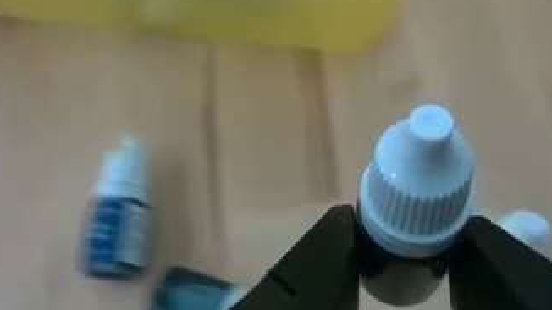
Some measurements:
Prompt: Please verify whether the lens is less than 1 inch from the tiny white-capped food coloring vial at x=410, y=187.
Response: No.

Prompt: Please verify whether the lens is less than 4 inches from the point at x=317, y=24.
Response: No.

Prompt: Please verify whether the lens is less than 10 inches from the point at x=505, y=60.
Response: Yes.

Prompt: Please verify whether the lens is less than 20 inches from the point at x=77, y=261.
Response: Yes.

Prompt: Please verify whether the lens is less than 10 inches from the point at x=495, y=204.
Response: Yes.

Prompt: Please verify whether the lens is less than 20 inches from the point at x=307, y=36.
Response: Yes.

